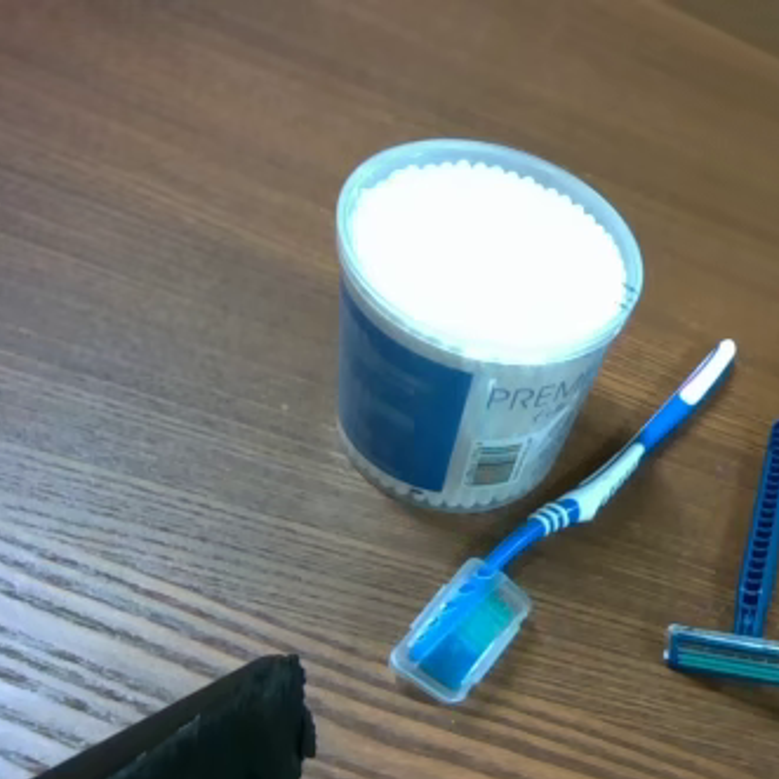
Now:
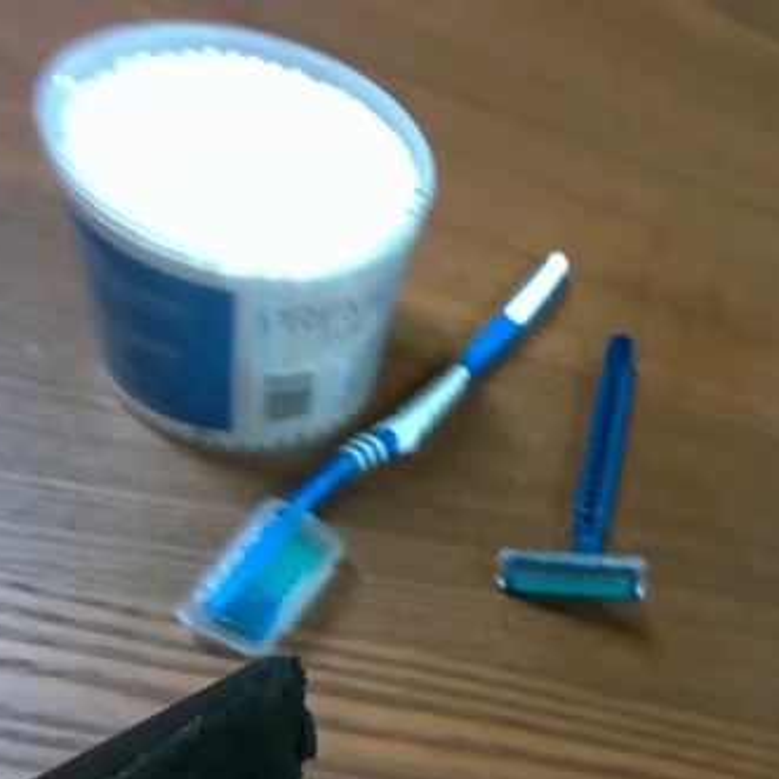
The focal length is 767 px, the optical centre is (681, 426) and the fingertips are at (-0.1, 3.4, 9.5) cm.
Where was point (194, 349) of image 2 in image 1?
[426, 419]
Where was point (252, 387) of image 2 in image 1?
[467, 455]
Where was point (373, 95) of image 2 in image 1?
[593, 201]
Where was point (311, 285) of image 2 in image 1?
[535, 370]
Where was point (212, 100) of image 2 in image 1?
[463, 205]
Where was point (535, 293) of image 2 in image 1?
[707, 376]
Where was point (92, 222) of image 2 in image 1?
[365, 308]
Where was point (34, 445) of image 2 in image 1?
[280, 491]
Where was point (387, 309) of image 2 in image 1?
[586, 390]
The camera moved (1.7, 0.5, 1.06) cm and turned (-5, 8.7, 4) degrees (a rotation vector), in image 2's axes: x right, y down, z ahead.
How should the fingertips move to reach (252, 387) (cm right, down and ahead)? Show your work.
Match in image 1: (467, 455)
Lens distortion: small
Corrected for the turn = (467, 455) rotated by (5, -8.7, -4) degrees = (335, 408)
Shift in x = 335 - 252 = 83 px
Pixels from centre = 335 - 681 = -346 px
Depth = (focal length * move right - pixels from centre * move ahead) / shift = (767 * 1.7 - (-346) * 1.06) / 83 = (1303.9 - (-366.76)) / 83 = 1670.66 / 83 = 20.1 cm
Right of the camera = (x - centre x) * depth / focal length = (252 - 681) * 20.1 / 767 = -11.2 cm
Down from the camera = (y - centre y) * depth / focal length = (387 - 426) * 20.1 / 767 = -1.0 cm
From the fingertips = (right, down, depth) - fingertips = (-11.2, -1.0, 20.1) - (-0.1, 3.4, 9.5) = (-11.1, -4.4, 10.6) cm
If I closed now, would that point be between the fingertips? no
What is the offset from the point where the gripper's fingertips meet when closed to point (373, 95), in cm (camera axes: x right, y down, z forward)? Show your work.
Match in image 1: (593, 201)
Lens distortion: small
Corrected for the turn = (593, 201) rotated by (5, -8.7, -4) degrees = (448, 129)
Shift in x = 448 - 373 = 75 px
Pixels from centre = 448 - 681 = -233 px
Depth = (focal length * move right - pixels from centre * move ahead) / shift = (767 * 1.7 - (-233) * 1.06) / 75 = (1303.9 - (-246.98)) / 75 = 1550.88 / 75 = 20.7 cm
Right of the camera = (x - centre x) * depth / focal length = (373 - 681) * 20.7 / 767 = -8.3 cm
Down from the camera = (y - centre y) * depth / focal length = (95 - 426) * 20.7 / 767 = -8.9 cm
From the fingertips = (right, down, depth) - fingertips = (-8.3, -8.9, 20.7) - (-0.1, 3.4, 9.5) = (-8.2, -12.3, 11.2) cm
If I closed now, would that point be between the fingertips? no
